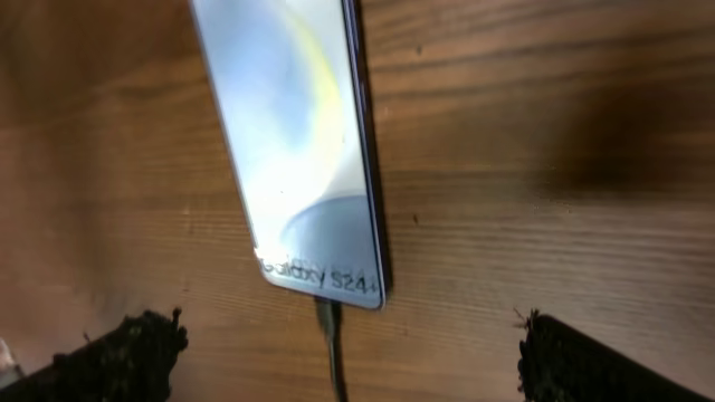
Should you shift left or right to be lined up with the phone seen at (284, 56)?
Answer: left
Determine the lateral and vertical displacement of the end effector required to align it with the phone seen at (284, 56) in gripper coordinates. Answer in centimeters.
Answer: 2.9 to the left; 6.3 up
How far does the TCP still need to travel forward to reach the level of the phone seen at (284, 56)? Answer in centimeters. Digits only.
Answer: 8.6
